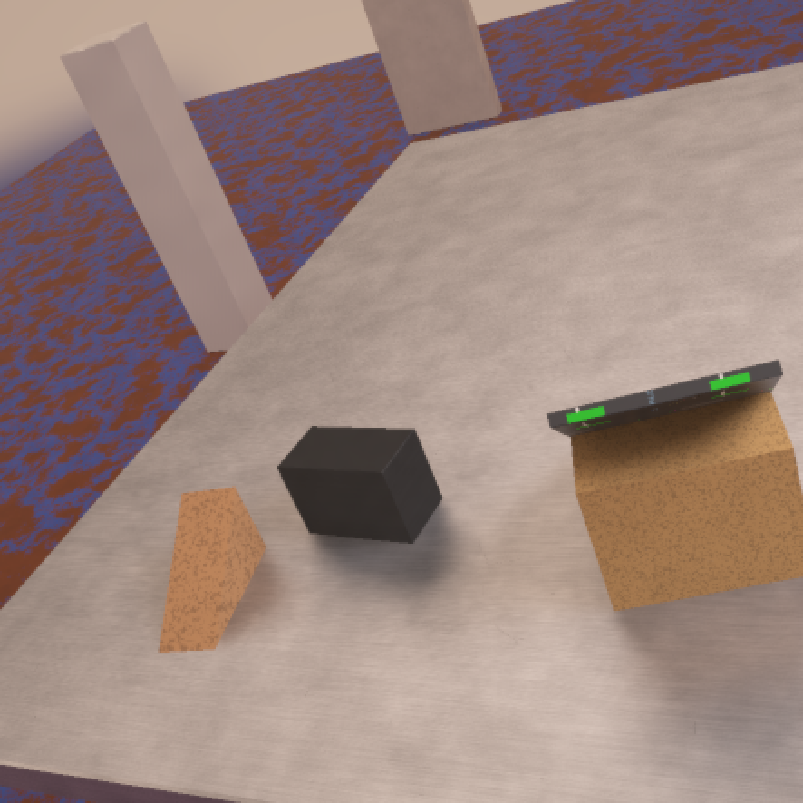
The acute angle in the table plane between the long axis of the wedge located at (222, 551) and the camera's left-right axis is 75°.
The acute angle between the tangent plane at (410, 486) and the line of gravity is 0°.
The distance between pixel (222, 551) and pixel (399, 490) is 0.137 meters.
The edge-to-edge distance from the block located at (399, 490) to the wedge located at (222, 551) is 0.035 meters.
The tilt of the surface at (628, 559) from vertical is 0°.
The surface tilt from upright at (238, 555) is 0°.
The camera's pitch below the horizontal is 29°.
